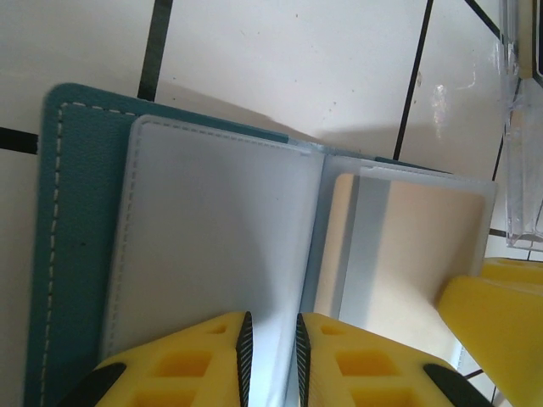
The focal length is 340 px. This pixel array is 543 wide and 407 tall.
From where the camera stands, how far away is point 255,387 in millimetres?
99

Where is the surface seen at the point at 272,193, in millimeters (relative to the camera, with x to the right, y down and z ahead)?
(1, -3, 92)

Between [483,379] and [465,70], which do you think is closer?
[465,70]

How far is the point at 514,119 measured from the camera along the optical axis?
0.20 metres

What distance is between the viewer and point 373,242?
0.364 ft

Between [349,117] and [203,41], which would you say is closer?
[203,41]

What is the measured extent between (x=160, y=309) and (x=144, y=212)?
2.4 centimetres

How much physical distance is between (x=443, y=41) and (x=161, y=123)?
0.13 meters

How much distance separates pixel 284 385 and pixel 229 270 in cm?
4.7

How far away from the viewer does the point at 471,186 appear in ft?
0.40

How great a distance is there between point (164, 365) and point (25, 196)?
44 millimetres

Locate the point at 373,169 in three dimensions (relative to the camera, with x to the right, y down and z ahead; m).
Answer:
(0.033, -0.012, 0.108)

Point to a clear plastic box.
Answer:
(522, 127)

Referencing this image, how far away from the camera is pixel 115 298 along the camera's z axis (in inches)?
2.83

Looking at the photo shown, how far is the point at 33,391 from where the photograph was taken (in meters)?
0.07

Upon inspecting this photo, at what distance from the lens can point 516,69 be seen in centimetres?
18.3

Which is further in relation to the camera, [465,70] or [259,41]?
[465,70]

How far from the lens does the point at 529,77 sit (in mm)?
184
